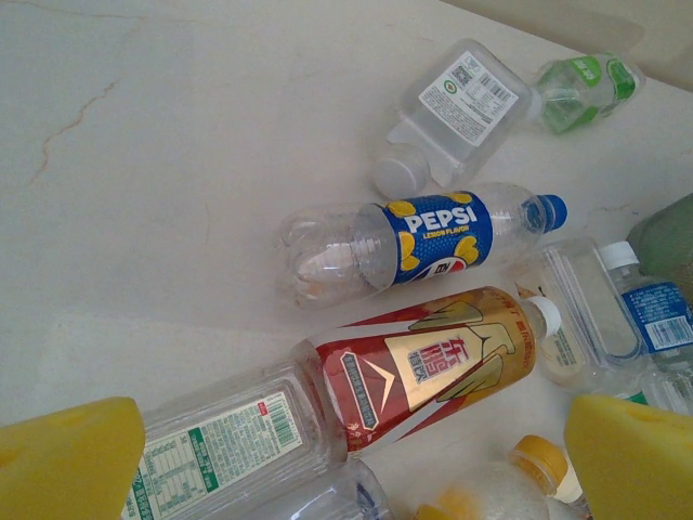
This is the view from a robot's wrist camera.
If the blue Pepsi label at x=444, y=232 and the white-and-green printed label at x=186, y=466 were lined up directly in front of the lens without changing how far each is from it, which would stay fully visible, the blue Pepsi label at x=444, y=232 or the white-and-green printed label at x=186, y=466? Answer: The white-and-green printed label.
If a loop walks image rows from top to bottom, which of the white-and-green printed label at x=186, y=466 or the blue Pepsi label at x=444, y=232 does it hit first? Answer: The blue Pepsi label.
Sorting objects by depth in ascending order, with depth measured from the camera, which comes first, the white-and-green printed label at x=186, y=466 or the blue Pepsi label at x=444, y=232? Answer: The white-and-green printed label.
In pixel coordinates with the origin at the top-left and y increasing downward, which has the smaller y value: the white cap at x=403, y=170 or the white-and-green printed label at x=186, y=466? Answer: The white cap.
Viewing this image upside down (turned, not mirrored), which side of the white cap at x=403, y=170 is the white-and-green printed label at x=186, y=466 on, right or left? Answer: Right.
Suppose a detector swapped the horizontal pixel positions of the blue Pepsi label at x=444, y=232 and the white-and-green printed label at x=186, y=466, with x growing rightward. Would the x-value it gives the blue Pepsi label at x=444, y=232 be too small or too large? Answer: Too small.
